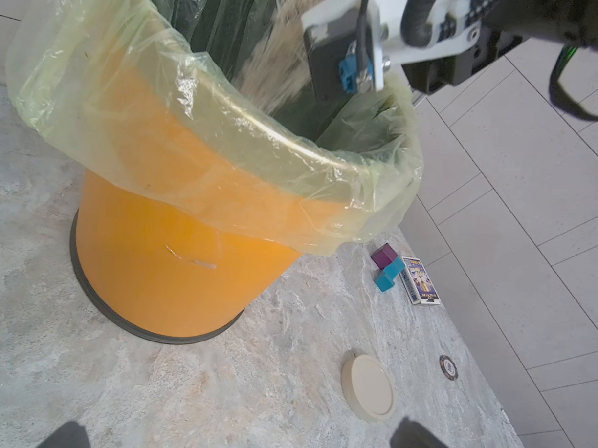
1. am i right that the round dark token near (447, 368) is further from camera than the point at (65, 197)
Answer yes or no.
Yes.
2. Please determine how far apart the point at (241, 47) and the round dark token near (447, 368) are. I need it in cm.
Approx. 56.6 cm.
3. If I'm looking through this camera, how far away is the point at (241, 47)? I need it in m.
Approx. 0.312 m.
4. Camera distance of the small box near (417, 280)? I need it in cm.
Approx. 66.0 cm.
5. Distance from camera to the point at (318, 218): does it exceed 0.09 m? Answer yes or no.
Yes.
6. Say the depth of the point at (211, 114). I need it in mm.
Approx. 152 mm.
